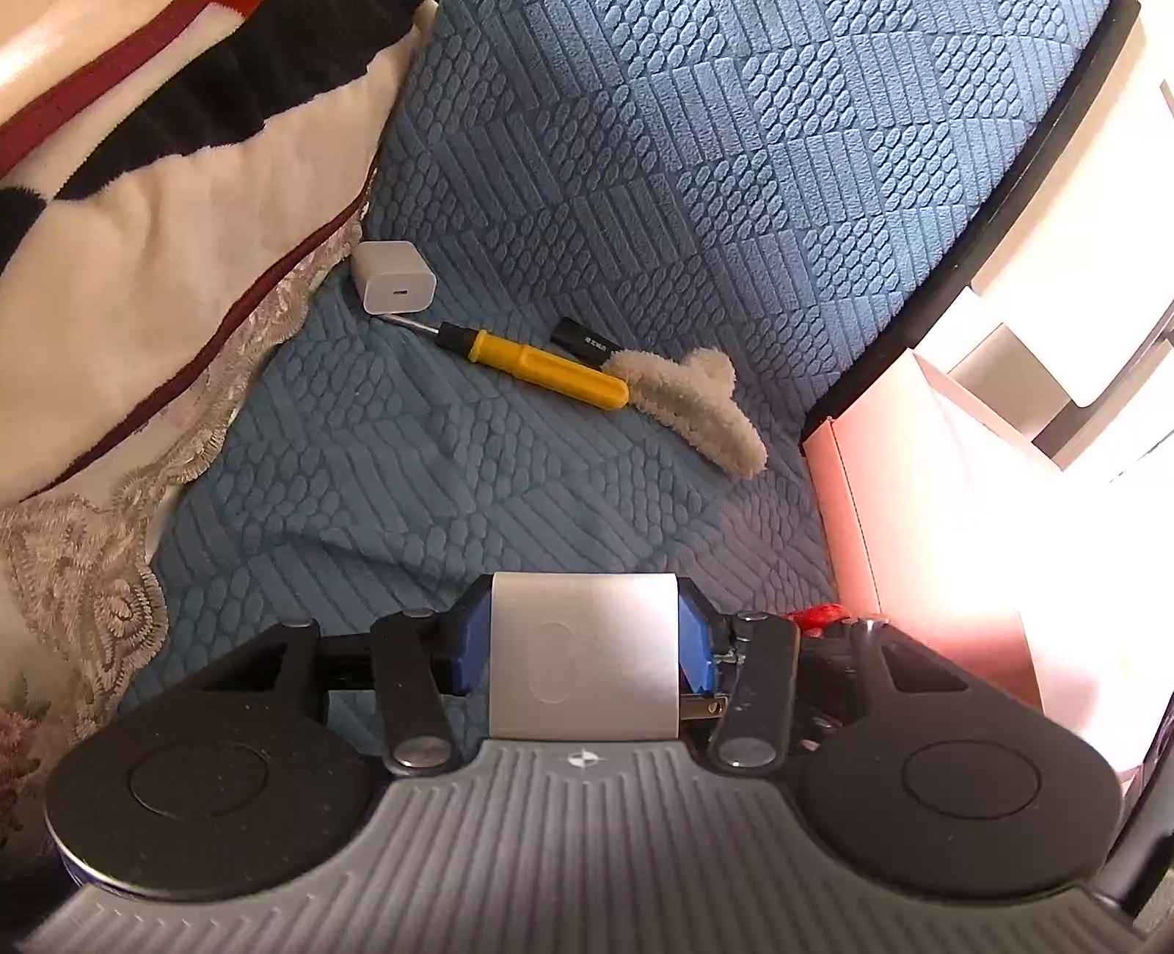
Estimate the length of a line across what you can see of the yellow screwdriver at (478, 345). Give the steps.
Actual size ≈ 15.4 cm
Edge pixels: (389, 313), (627, 399)
Apparent size = sqrt((627 - 389)^2 + (399 - 313)^2) = 253 px
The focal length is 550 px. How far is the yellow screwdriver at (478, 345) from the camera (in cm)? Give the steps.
Distance = focal length * actual size / apparent size = 550 * 15.4 / 253 = 33.5 cm
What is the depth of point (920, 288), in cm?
33.0
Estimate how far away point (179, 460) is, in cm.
18.3
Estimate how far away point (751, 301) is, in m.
0.36
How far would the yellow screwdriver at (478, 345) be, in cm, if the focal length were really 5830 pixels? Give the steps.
Distance = focal length * actual size / apparent size = 5830 * 15.4 / 253 = 354.9 cm
